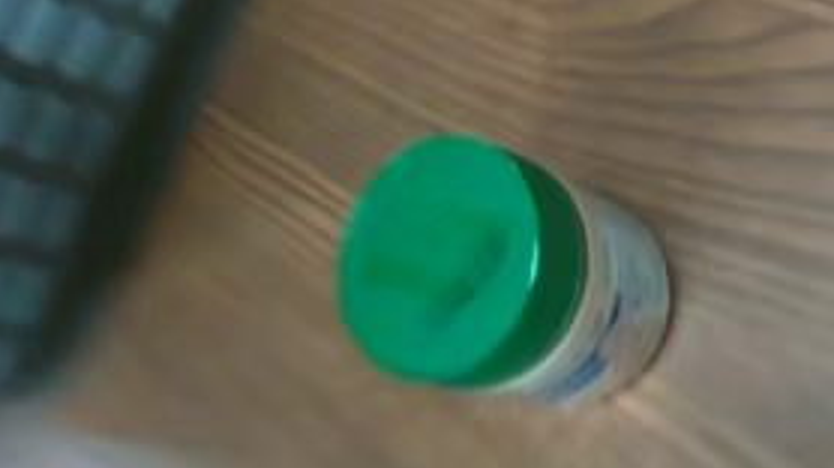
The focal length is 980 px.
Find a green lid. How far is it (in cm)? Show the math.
Position in the image: (463, 241)
Opposite edges: (415, 380), (506, 155)
Size in pixels = sqrt((506 - 415)^2 + (380 - 155)^2) = 243 px
Physical size: about 6.2 cm
Depth = focal length * physical size / size in pixels = 980 * 6.2 / 243 = 25.0 cm
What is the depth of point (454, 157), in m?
0.258
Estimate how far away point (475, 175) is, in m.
0.253
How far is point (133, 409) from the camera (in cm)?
43.6
